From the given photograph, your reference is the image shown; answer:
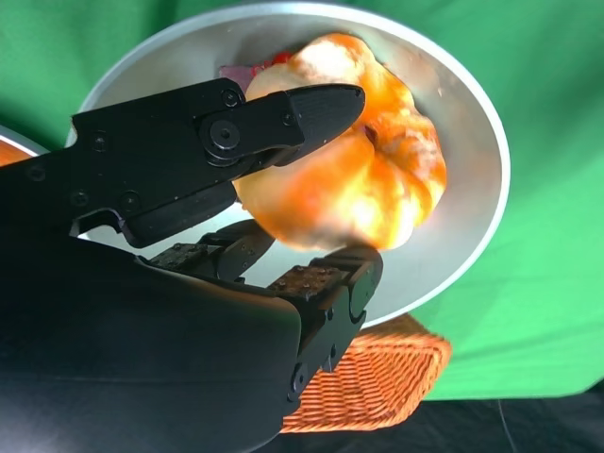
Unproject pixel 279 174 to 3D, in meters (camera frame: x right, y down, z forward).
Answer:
(-0.009, -0.018, 0.126)

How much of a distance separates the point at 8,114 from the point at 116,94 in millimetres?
151

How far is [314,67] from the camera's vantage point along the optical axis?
0.133m

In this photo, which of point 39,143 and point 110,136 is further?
point 39,143

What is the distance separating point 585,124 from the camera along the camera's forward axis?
0.245 metres

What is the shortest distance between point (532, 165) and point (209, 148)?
0.268 m

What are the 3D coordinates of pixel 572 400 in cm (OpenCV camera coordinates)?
(63.7, 42.1, 87.3)

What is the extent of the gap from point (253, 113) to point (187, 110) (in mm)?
15

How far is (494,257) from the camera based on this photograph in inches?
13.28

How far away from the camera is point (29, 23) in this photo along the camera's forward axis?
0.605 ft

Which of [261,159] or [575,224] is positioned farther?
[575,224]

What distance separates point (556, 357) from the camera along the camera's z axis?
19.24 inches

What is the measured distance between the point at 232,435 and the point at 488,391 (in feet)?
1.998

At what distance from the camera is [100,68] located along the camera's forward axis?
202 millimetres

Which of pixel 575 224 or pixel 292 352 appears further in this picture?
pixel 575 224

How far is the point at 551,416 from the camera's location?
850 mm

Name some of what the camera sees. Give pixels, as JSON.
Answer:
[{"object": "bread", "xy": [377, 160]}, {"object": "bowl", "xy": [477, 132]}]

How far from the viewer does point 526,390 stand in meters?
0.560
